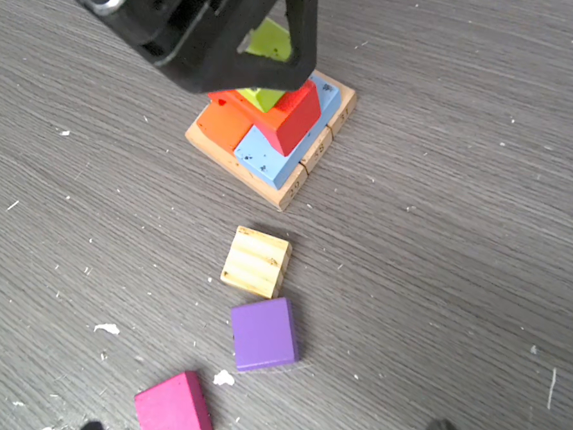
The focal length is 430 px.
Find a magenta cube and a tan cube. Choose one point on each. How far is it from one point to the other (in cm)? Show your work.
Magenta cube: at (172, 410), depth ≈ 21.2 cm
Tan cube: at (257, 260), depth ≈ 22.8 cm
Offset across the image ≈ 7.8 cm
Depth offset = 22.8 - 21.2 = 1.6 cm
Distance = √(offset across the image² + depth offset²) = √(7.8² + 1.6²) = 8.0 cm
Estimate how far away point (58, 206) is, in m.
0.28
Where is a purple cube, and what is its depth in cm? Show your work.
Position in the image: (262, 322)
Opposite edges: (234, 338), (292, 331)
Size in the image = √((292 - 234)² + (338 - 331)²) = 58 px
Actual size ≈ 2.9 cm
Distance = focal length · actual size / size in the image = 430 · 2.9 / 58 = 21.5 cm
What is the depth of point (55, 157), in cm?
29.9
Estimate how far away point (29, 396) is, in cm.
24.7
